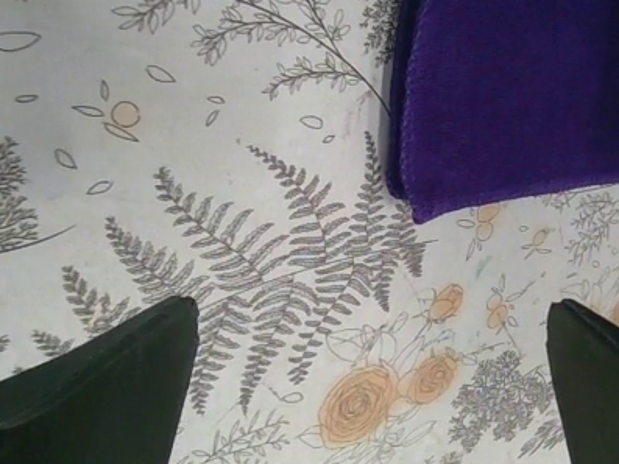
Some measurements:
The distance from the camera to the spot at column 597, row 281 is 34.7cm.
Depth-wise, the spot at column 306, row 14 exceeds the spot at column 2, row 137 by 2.7cm.
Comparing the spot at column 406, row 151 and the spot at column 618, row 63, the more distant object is the spot at column 618, row 63.
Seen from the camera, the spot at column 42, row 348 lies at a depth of 20.1cm.
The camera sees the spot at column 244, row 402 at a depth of 25.0cm.
